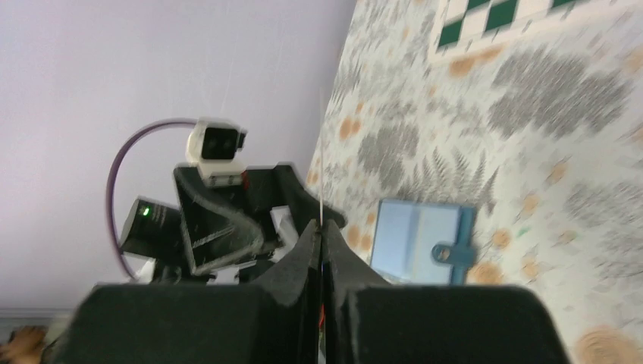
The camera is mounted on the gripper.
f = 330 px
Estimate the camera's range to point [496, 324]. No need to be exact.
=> 31 millimetres
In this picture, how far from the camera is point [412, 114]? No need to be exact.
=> 467 millimetres
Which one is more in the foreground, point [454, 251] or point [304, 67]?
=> point [454, 251]
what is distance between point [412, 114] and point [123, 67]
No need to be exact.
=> 576 millimetres
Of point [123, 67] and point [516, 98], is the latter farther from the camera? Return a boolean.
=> false
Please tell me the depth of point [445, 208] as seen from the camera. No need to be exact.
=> 367 millimetres
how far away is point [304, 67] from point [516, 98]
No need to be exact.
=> 559 millimetres
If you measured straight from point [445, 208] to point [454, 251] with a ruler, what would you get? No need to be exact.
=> 49 millimetres
